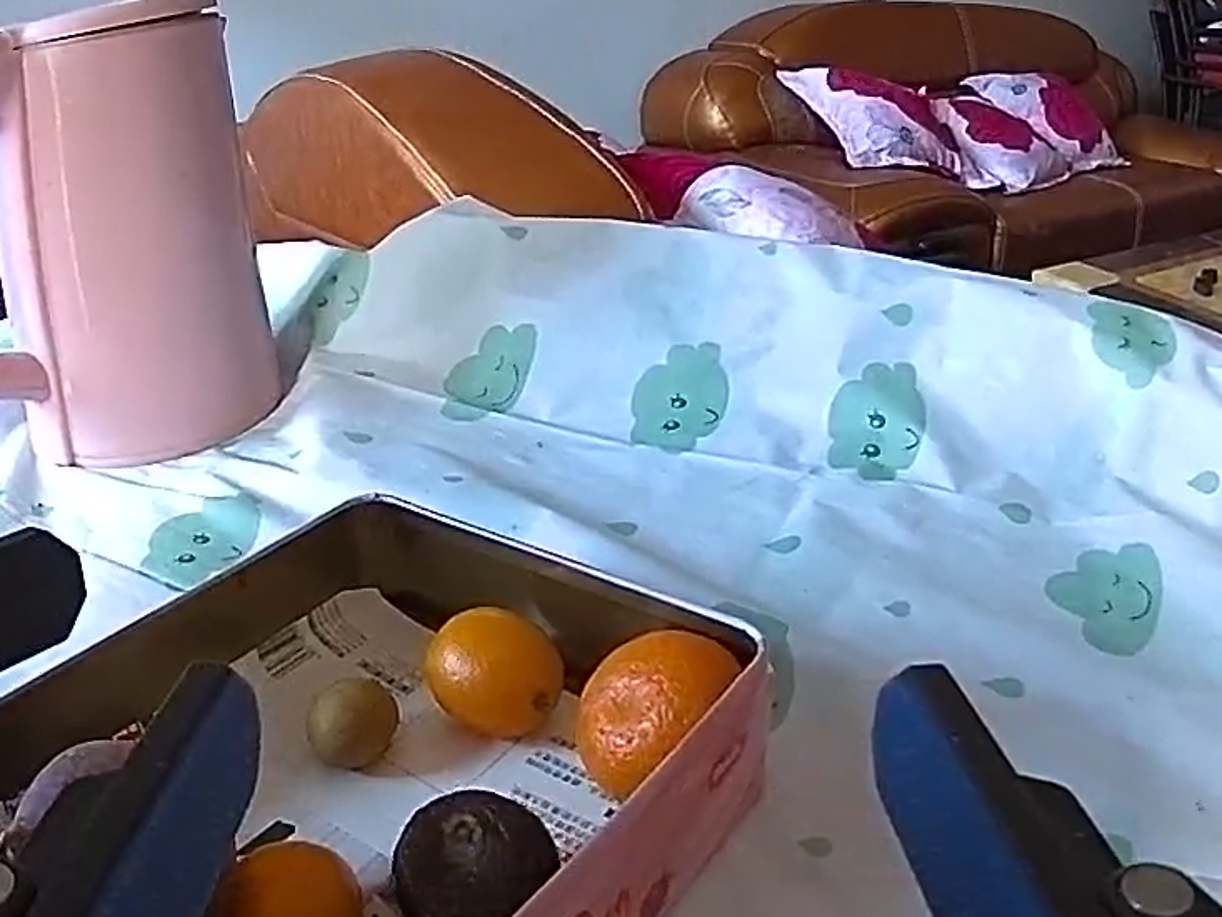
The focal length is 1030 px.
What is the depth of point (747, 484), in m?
0.414
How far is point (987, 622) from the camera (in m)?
0.317
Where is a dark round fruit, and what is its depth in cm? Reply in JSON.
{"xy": [469, 859], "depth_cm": 21.3}
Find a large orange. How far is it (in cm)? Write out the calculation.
Position in the image: (654, 686)
Endpoints: (584, 765), (699, 636)
Size in the image = √((699 − 584)² + (765 − 636)²) = 173 px
Actual size ≈ 4.4 cm
Depth = focal length × actual size / size in the image = 1030 × 4.4 / 173 = 26.2 cm
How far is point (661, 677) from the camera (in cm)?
24.3
